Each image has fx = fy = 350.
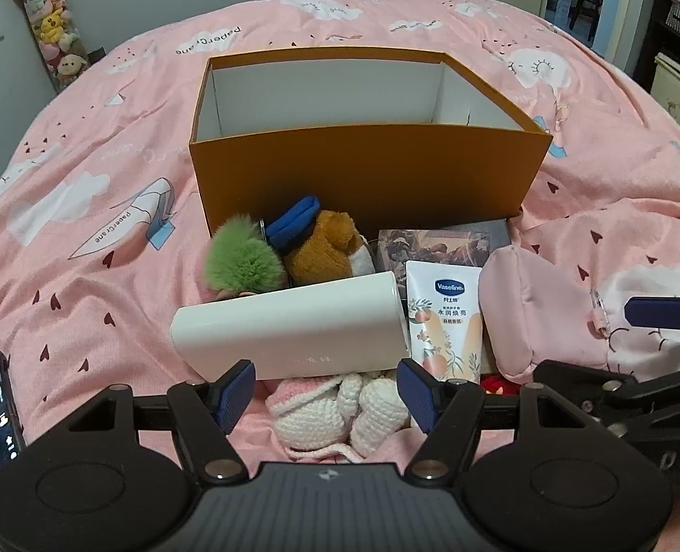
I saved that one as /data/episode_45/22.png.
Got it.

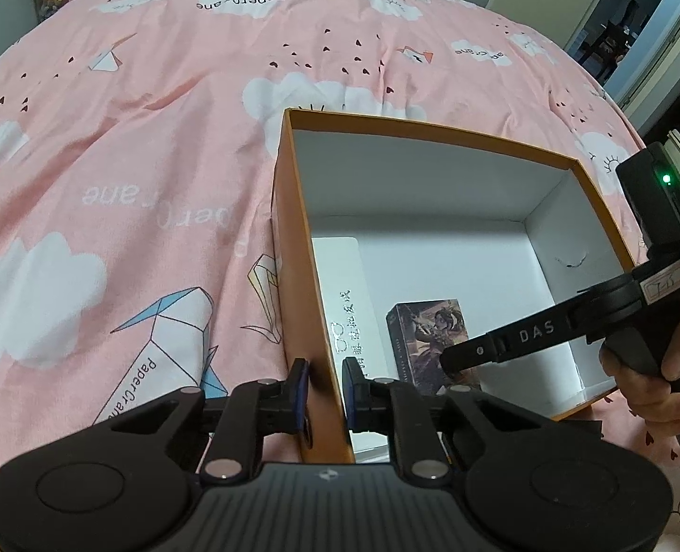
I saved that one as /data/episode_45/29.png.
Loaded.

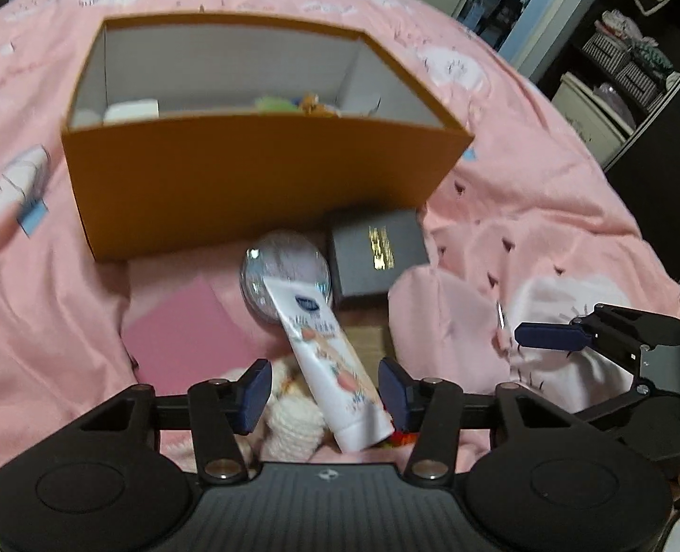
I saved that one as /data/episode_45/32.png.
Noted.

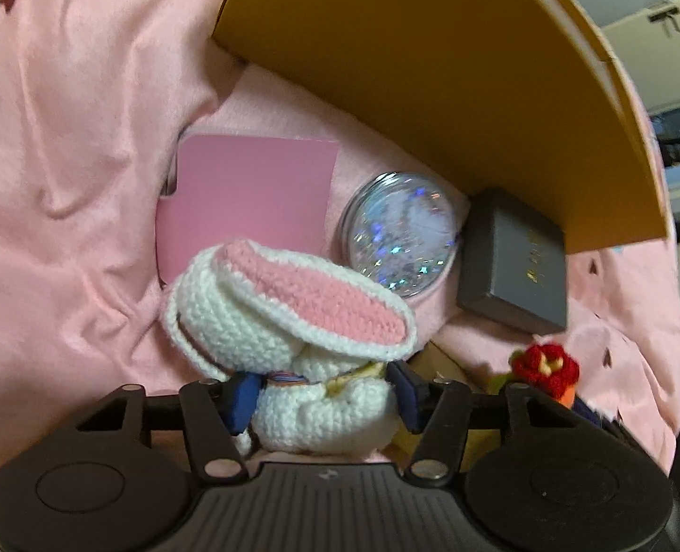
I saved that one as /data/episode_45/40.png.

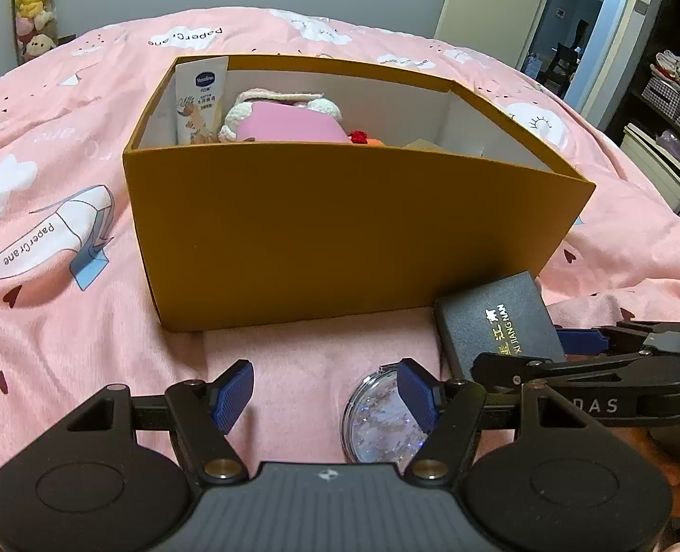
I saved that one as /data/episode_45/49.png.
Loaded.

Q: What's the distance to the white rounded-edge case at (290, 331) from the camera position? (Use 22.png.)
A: 200 mm
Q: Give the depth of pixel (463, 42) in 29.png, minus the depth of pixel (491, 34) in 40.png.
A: 557 mm
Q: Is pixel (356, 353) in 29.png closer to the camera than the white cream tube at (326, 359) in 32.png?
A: no
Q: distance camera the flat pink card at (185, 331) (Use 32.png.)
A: 210 mm
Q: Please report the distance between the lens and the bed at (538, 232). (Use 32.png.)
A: 302 mm
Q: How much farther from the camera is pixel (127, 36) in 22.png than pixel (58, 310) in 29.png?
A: 1330 mm
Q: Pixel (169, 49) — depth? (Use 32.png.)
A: 275 mm
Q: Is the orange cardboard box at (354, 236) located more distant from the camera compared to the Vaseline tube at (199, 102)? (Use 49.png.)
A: no
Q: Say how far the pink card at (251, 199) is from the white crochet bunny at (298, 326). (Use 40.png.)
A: 58 mm
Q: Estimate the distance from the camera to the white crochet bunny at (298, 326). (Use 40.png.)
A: 105 mm
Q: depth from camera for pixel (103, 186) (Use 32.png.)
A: 168 mm
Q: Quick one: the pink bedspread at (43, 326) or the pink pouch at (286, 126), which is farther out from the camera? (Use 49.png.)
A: the pink pouch
